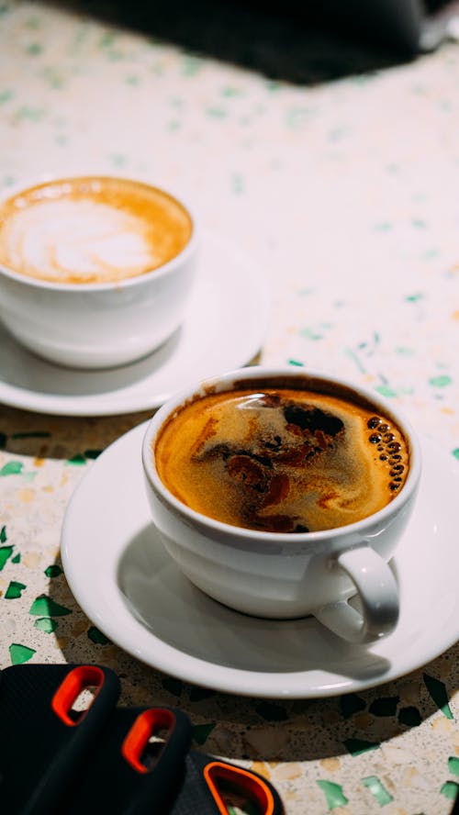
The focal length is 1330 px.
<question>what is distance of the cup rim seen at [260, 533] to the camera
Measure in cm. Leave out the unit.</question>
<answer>43.5</answer>
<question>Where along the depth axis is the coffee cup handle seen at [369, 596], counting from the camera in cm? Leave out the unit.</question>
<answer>42.4</answer>
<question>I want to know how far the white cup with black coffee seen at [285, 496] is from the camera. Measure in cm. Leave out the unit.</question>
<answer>46.8</answer>
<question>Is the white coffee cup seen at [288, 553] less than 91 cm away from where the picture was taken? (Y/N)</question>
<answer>Y</answer>
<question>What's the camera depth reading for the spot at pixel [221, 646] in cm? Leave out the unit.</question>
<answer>45.7</answer>
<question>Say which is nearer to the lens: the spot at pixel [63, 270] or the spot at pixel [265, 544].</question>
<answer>spot at pixel [265, 544]</answer>
